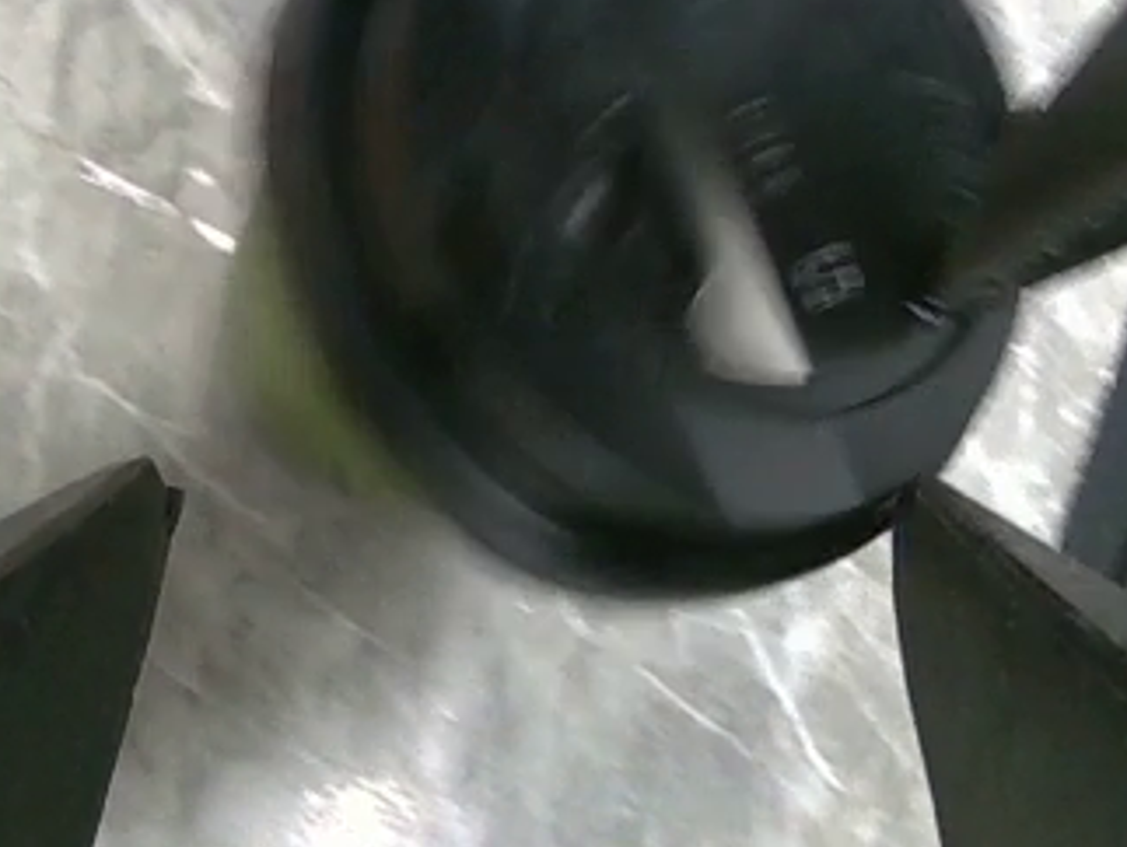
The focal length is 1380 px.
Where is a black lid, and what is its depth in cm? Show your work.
Position in the image: (642, 134)
Edges: (274, 194), (974, 194)
Size in the image = 974 − 274 = 700 px
Real size ≈ 7.4 cm
Distance from the camera = focal length × real size ÷ size in the image = 1380 × 7.4 ÷ 700 = 14.6 cm
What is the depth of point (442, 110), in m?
0.130
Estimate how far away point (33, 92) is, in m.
0.237
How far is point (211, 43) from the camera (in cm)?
24.9
